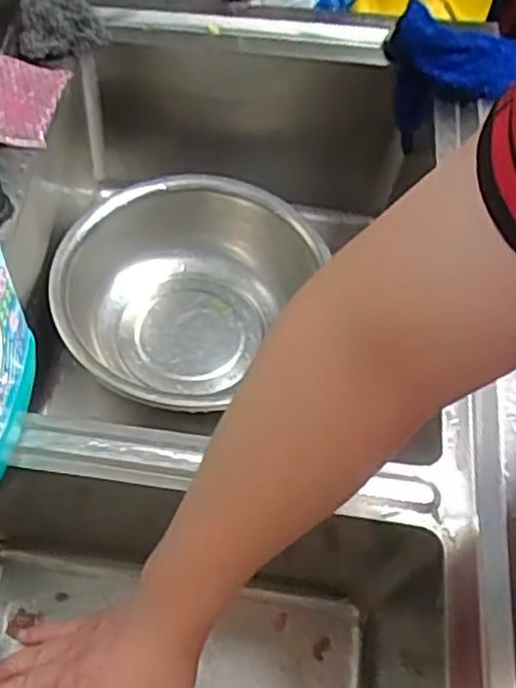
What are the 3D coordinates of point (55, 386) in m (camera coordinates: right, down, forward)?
(-0.253, 0.053, 0.879)

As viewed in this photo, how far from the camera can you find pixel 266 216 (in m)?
0.971

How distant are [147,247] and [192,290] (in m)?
0.084

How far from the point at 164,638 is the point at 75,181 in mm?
773

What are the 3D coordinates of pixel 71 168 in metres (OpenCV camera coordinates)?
(-0.267, -0.250, 1.032)

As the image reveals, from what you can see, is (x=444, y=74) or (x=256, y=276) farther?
(x=256, y=276)

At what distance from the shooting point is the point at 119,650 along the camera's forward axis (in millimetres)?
427

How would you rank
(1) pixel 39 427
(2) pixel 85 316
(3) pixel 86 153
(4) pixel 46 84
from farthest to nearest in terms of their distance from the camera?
(3) pixel 86 153 → (2) pixel 85 316 → (4) pixel 46 84 → (1) pixel 39 427

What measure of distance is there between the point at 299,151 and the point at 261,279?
21.0cm

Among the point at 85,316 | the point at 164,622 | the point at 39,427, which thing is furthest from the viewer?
the point at 85,316

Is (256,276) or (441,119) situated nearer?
(441,119)

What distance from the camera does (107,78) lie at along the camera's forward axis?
0.938m

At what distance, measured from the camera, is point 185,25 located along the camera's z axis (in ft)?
2.953

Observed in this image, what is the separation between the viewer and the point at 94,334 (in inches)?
34.86

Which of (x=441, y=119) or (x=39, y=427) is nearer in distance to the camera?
(x=39, y=427)

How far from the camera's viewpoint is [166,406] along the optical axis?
0.776 metres

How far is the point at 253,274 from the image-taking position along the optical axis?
98.5 centimetres

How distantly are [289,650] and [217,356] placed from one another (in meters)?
0.376

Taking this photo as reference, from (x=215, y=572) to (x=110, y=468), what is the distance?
18.7 centimetres

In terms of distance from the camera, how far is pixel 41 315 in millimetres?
870

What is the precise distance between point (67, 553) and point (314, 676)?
288 millimetres

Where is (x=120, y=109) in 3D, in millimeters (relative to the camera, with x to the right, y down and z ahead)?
(-192, -322, 1016)

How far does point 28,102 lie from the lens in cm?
79.8
